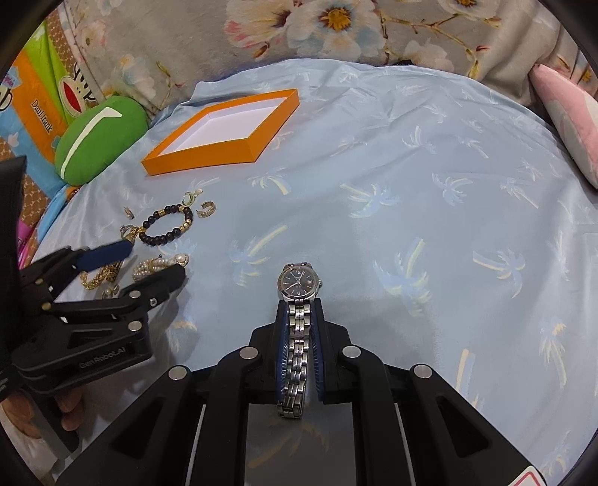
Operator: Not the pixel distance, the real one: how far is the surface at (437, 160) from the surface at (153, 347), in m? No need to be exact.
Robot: roughly 0.30m
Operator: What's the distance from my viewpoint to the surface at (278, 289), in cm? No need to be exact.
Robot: The depth is 13cm.
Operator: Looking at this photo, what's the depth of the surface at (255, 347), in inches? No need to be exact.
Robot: I'd estimate 3in.
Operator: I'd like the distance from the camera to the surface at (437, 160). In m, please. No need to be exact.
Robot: Looks like 0.20m.
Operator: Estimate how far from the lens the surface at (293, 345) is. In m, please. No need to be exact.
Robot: Its depth is about 0.11m.
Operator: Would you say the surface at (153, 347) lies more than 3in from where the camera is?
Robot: yes
